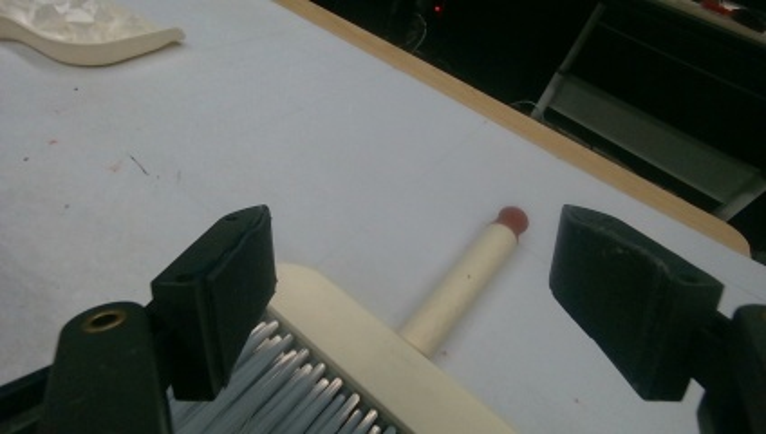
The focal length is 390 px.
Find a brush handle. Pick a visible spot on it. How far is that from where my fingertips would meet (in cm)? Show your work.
Where the fingertips would meet: pixel (413, 239), depth ≈ 11.2 cm
Brush handle: pixel (423, 331), depth ≈ 19.9 cm
Ahead = object depth - fingertip depth = 19.9 - 11.2 = 8.7 cm
Right of the fingertips ≈ 1.2 cm
Down from the fingertips ≈ 5.2 cm
Straight-line distance = √(ahead² + right² + down²) = √(8.7² + 1.2² + 5.2²) = 10.2 cm
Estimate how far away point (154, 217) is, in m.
0.221
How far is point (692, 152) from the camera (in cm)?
138.5
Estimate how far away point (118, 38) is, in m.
0.316
